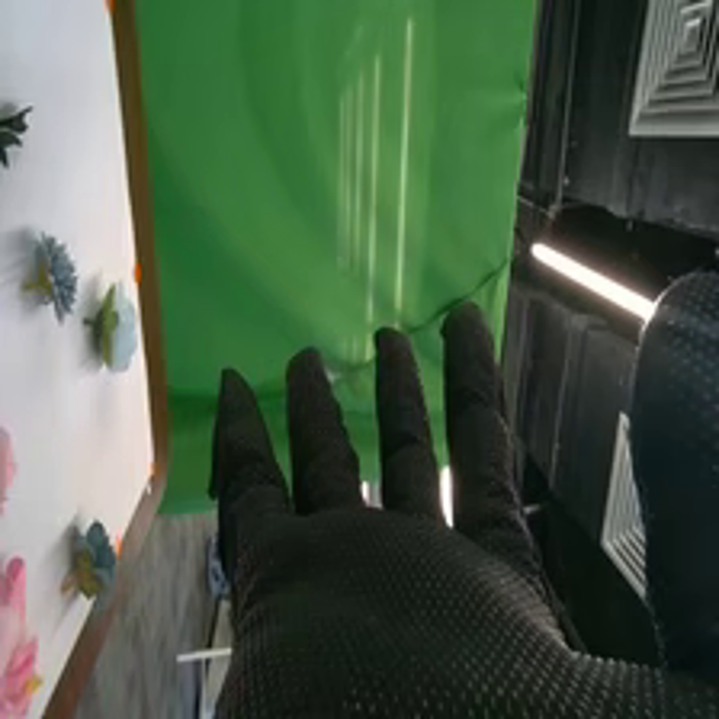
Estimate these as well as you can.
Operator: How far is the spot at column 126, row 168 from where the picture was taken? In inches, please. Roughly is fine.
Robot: 17in
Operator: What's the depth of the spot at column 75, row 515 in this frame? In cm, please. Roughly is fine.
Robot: 31cm
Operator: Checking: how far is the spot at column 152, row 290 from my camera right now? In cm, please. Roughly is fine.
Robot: 49cm
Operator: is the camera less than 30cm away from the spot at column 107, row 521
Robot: no
